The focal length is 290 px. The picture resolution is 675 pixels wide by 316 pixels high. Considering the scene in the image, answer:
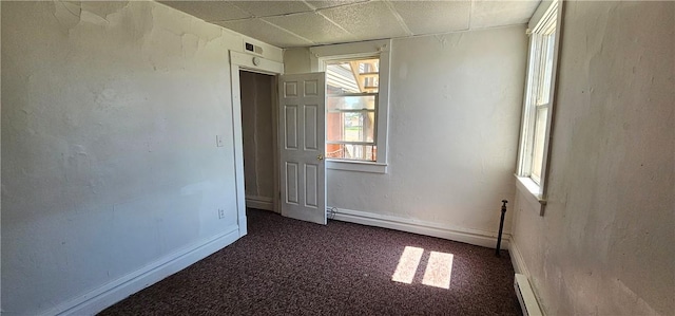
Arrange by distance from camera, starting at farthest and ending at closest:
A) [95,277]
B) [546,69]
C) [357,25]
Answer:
[357,25], [546,69], [95,277]

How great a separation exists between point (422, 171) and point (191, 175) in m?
2.44

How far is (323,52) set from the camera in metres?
3.61

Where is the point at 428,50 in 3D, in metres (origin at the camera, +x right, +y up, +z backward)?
(0.99, 1.17, -3.12)

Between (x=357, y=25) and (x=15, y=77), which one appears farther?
(x=357, y=25)

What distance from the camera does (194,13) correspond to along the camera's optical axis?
252 cm

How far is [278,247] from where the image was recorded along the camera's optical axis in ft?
10.1

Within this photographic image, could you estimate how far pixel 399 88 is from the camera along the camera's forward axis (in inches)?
129

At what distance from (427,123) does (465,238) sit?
1.35 metres

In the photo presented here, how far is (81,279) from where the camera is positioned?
198 cm

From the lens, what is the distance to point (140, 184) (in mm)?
2297

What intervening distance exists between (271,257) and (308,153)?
1.38 metres

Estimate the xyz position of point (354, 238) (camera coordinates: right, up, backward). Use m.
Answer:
(0.20, -0.93, -3.33)

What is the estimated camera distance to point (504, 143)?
2.95 metres

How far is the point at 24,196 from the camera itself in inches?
66.6

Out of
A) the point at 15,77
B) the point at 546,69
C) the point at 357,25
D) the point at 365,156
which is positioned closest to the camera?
the point at 15,77

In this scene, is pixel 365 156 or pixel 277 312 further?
pixel 365 156

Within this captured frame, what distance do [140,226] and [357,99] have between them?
8.46ft

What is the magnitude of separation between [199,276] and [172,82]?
1.70 meters

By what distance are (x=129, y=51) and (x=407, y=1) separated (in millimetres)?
2137

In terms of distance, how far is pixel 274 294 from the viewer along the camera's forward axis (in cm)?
226

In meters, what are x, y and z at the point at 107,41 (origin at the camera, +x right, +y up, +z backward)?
(-1.61, 0.81, -2.02)

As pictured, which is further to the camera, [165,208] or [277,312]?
[165,208]
